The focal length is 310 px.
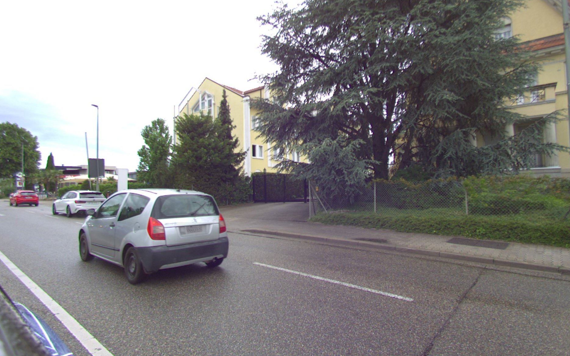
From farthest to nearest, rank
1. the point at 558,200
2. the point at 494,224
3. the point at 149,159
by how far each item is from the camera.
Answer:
the point at 149,159 → the point at 558,200 → the point at 494,224

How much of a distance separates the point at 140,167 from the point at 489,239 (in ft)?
149

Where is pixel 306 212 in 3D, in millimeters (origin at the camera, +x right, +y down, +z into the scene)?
(1034, 1636, 15036)

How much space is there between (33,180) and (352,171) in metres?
56.1

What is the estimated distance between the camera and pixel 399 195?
12.2 meters

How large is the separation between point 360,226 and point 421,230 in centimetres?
201

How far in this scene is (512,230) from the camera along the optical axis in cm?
774

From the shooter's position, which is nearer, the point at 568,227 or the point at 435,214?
the point at 568,227

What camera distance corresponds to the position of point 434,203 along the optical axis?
1162cm

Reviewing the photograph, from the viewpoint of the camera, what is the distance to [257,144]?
114 ft

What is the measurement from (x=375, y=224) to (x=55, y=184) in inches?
1786

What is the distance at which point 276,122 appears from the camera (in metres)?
13.7

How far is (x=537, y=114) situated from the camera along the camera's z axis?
16.2 metres

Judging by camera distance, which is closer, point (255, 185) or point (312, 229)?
point (312, 229)

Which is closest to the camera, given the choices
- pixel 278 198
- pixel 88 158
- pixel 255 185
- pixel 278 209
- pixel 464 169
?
pixel 464 169

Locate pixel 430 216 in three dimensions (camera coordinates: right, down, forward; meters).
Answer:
(4.42, 1.14, 9.28)

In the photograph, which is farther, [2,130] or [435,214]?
[2,130]

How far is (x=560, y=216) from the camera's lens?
8.29 metres

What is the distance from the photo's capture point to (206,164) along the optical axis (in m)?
18.1

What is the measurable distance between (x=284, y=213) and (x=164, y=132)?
36.1m

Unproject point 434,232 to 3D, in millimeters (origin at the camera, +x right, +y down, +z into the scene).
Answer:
(4340, 1539, 8893)

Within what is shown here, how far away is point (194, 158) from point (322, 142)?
886cm

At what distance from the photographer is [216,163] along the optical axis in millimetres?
18371
